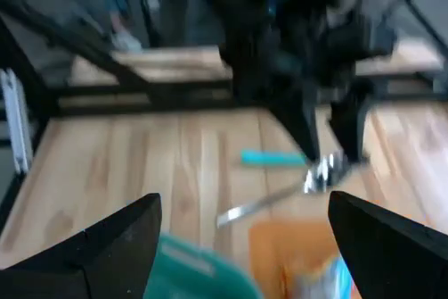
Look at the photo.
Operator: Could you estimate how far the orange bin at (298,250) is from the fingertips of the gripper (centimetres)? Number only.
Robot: 29.8
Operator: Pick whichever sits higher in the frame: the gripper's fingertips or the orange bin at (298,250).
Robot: the gripper's fingertips
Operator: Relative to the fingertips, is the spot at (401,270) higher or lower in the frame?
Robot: lower
